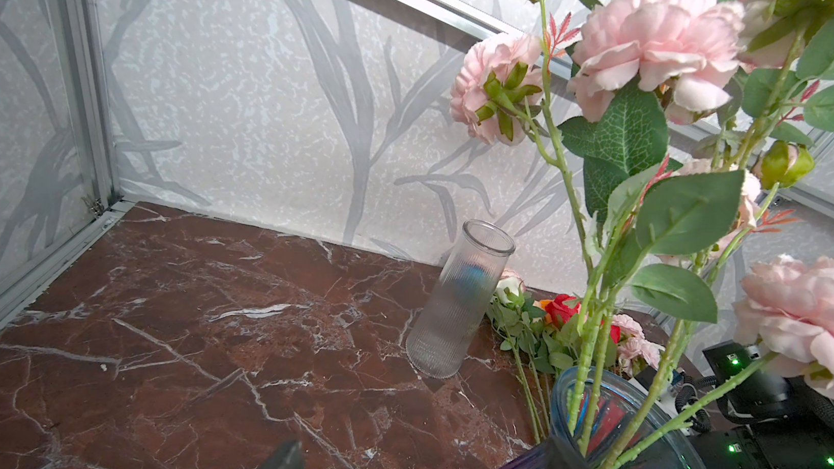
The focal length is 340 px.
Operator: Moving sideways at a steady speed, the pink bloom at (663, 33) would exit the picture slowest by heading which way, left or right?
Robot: left
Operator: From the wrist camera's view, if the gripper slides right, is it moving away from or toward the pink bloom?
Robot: toward
